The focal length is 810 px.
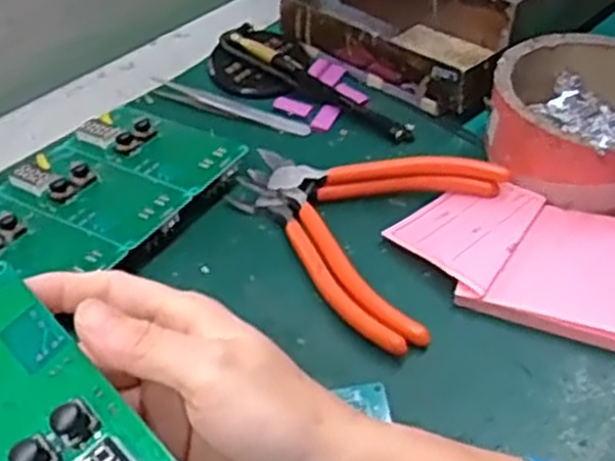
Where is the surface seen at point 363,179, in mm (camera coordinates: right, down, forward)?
(33, -30, 463)

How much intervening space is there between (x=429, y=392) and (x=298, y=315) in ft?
0.256

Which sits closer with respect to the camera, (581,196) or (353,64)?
(581,196)

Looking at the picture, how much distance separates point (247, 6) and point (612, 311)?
1.220 ft

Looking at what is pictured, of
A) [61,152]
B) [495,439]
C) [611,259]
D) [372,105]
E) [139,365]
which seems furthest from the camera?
[372,105]

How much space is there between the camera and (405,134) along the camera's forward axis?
1.665 feet

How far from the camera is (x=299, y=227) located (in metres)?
0.443

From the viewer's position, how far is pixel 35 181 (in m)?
0.461

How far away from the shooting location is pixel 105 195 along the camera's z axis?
1.487 ft

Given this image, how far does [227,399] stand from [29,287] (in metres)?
0.083

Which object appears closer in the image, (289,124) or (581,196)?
(581,196)

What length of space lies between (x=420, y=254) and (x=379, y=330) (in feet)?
0.188

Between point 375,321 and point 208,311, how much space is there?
12.9 cm

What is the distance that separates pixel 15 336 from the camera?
27.8cm

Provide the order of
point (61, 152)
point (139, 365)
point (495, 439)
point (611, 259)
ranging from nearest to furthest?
point (139, 365), point (495, 439), point (611, 259), point (61, 152)

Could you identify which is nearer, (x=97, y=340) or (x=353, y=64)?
(x=97, y=340)

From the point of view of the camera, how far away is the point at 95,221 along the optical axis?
438mm

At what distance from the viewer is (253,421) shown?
0.258 metres

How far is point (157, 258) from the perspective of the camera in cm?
44.5

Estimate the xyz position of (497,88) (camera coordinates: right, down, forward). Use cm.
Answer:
(11.1, -8.3, 46.2)

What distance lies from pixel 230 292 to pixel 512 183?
17.4 centimetres

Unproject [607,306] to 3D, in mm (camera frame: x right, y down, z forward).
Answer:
(151, 38, 399)

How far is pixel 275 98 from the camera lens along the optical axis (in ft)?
1.757
